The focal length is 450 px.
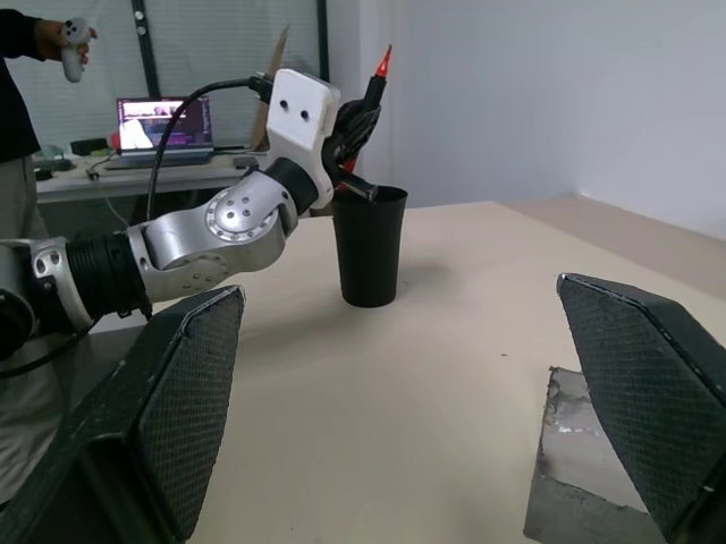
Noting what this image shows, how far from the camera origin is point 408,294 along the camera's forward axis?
0.50m

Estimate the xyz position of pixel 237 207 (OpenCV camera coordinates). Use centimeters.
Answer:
(-8.7, -4.7, 32.5)

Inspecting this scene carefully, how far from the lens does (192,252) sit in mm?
309

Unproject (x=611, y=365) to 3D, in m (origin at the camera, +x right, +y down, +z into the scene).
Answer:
(0.046, 0.017, 0.081)

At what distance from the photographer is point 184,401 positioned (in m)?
0.07

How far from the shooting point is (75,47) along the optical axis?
38.90 inches

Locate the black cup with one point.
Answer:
(369, 244)

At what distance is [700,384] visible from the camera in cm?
6.1

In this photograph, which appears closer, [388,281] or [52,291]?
[52,291]

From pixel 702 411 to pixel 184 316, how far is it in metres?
0.08

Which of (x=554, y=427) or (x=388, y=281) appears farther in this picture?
(x=388, y=281)

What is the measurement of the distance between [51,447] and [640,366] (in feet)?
0.28

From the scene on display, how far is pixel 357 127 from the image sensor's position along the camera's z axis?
1.243 feet

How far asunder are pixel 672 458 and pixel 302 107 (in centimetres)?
30.6

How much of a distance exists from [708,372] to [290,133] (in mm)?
309

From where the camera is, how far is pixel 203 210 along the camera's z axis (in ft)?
1.07

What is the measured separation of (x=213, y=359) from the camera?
0.08 meters

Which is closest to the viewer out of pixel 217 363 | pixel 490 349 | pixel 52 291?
pixel 217 363
